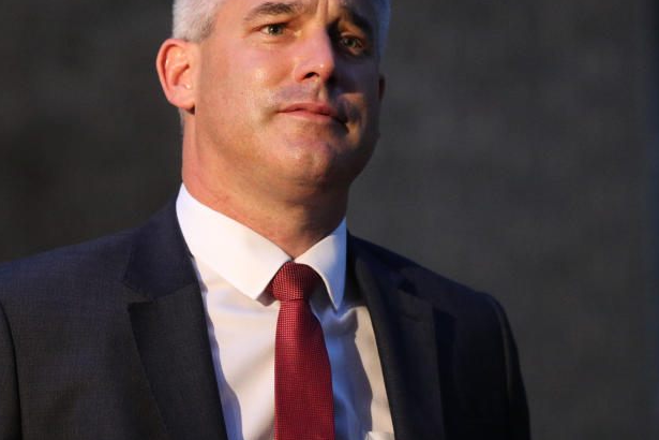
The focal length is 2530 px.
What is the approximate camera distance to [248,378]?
14.7 feet

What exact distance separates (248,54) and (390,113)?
4.29 metres

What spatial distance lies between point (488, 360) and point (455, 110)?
13.4ft

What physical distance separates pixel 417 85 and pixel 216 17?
4.17 meters

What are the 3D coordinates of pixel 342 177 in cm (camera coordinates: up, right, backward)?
(8, 2, -466)

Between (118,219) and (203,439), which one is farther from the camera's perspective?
(118,219)

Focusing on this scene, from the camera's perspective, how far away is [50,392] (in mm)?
4121

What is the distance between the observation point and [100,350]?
4235mm

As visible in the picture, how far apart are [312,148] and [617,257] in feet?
15.3

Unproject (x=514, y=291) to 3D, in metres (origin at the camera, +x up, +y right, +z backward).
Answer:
(-0.25, 0.65, -8.92)

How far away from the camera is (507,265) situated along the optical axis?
29.4 ft

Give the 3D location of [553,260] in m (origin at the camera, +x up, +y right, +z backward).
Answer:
(-0.14, 0.80, -9.02)

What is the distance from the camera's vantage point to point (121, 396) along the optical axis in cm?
415

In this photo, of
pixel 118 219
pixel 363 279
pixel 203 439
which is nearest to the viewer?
pixel 203 439

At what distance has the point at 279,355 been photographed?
4.43m

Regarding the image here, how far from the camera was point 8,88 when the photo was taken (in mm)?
8393

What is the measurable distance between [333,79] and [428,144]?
171 inches

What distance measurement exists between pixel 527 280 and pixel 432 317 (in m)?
4.04

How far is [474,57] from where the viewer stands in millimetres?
9153

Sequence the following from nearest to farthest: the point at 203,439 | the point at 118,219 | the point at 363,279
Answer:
1. the point at 203,439
2. the point at 363,279
3. the point at 118,219

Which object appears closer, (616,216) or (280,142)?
(280,142)

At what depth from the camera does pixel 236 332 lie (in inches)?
179
